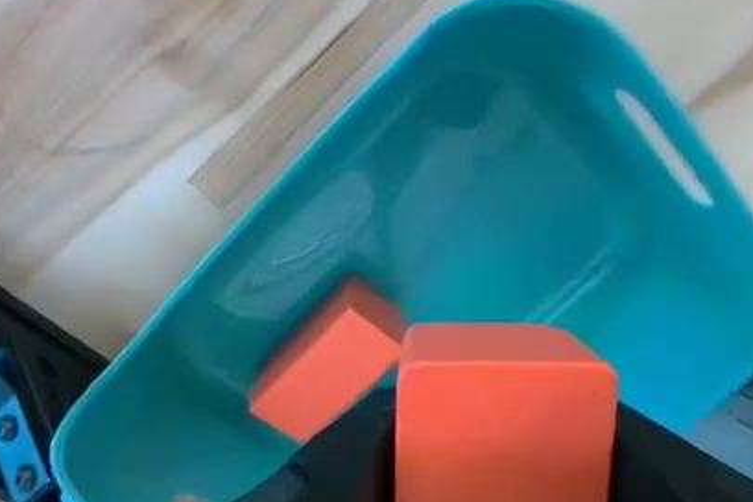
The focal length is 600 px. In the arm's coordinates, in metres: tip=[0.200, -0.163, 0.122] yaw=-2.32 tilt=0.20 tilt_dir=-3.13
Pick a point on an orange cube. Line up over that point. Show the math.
Orange cube: pixel (506, 388)
Where the gripper would land: (489, 418)
Offset right in the image ≈ -0.003 m
Offset up in the image ≈ 0.022 m
Image right, in the arm's axes = (cos(yaw), sin(yaw)) = (cos(-2.32), sin(-2.32)) = (-0.681, -0.732)
Image up, in the arm's axes = (-sin(yaw), cos(yaw)) = (0.732, -0.681)
Move = offset right × image right + offset up × image up = -0.003 × (-0.681, -0.732) + 0.022 × (0.732, -0.681) = (0.018, -0.013) m
New position = tip + move = (0.200, -0.163) + (0.018, -0.013) = (0.218, -0.176) m
Distance to move = √(0.018² + (-0.013)²) = 0.022 m
Lined up already (within 0.02 m)? 0.022 ≥ 0.02, so no
